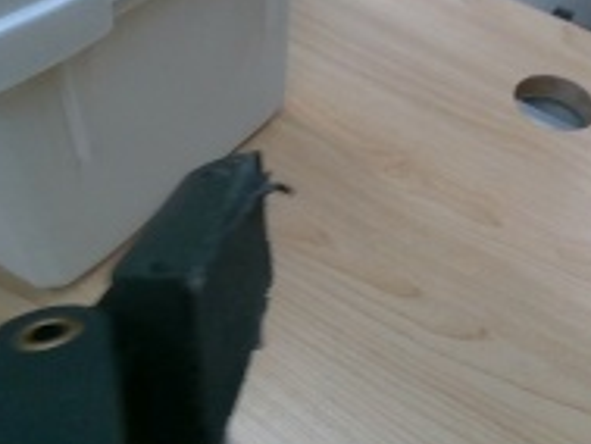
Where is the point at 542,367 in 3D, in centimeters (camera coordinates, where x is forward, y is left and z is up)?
(27.1, -10.1, -6.0)

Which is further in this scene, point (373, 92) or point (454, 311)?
point (373, 92)

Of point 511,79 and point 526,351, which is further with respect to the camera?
point 511,79

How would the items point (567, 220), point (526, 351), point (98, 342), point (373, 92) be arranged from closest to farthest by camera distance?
point (98, 342)
point (526, 351)
point (567, 220)
point (373, 92)

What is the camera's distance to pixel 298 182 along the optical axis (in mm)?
336

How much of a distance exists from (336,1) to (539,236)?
215 millimetres

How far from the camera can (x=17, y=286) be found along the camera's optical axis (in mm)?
299

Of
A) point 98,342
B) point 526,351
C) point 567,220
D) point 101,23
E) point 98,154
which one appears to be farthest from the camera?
point 567,220

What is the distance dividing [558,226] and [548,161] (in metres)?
0.045

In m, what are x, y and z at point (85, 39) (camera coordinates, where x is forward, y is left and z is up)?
(0.209, 0.062, 0.055)

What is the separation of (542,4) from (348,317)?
1.477 metres

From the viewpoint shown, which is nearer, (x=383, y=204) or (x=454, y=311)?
(x=454, y=311)

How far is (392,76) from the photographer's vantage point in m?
0.389

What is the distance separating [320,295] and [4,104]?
0.143m

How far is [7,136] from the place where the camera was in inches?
8.70

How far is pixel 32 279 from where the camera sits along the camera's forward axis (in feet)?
0.938

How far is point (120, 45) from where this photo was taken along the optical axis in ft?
0.762

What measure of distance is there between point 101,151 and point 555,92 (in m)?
0.270

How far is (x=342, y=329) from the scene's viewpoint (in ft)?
0.931

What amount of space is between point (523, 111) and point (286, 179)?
0.147 meters

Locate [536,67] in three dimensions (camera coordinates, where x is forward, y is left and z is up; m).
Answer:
(0.397, -0.148, 0.095)

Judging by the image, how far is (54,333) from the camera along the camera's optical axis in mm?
72

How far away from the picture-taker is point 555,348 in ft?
0.907
